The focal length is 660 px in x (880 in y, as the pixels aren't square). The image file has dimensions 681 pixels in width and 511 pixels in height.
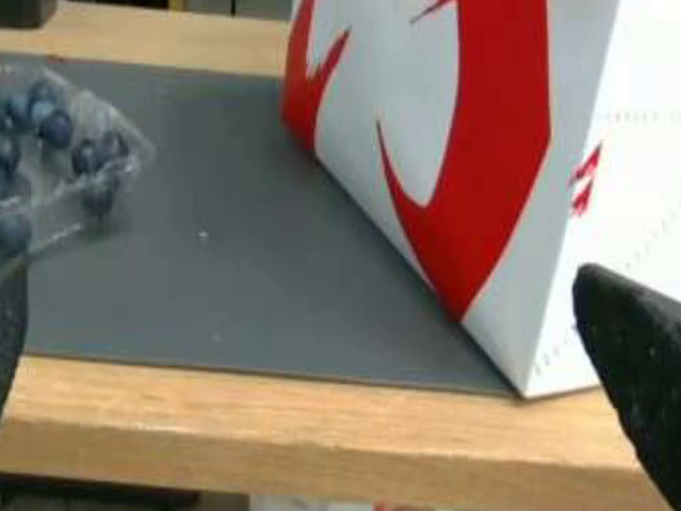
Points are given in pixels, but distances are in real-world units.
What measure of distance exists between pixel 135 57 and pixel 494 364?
47.4cm

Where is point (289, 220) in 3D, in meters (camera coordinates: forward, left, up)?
(0.404, 0.032, 0.016)

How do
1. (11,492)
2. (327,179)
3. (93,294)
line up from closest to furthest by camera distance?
(93,294)
(327,179)
(11,492)

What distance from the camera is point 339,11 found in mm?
396

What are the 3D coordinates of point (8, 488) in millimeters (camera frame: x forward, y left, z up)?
(1169, 629, -335)

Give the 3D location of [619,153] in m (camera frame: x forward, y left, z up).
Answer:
(0.262, -0.103, 0.029)

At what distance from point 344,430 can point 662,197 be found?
14.5cm

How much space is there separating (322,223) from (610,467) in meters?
0.19

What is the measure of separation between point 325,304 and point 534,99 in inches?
4.86

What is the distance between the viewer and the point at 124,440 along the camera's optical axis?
0.814ft

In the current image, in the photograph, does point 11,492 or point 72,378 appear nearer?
point 72,378

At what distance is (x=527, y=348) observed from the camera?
28.7 centimetres

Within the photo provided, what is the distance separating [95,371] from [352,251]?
165 mm

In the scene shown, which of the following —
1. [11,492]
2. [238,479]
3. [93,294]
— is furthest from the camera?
[11,492]

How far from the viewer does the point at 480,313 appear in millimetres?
312

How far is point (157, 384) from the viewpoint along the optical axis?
26.7cm

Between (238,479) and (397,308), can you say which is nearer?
(238,479)

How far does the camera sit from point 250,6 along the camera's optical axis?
2696 mm

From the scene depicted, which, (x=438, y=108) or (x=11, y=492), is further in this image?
(x=11, y=492)

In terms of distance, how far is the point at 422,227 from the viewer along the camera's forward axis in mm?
343

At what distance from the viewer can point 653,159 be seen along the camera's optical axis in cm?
27.2

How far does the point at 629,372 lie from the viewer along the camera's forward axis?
112mm

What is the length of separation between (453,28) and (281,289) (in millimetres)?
126
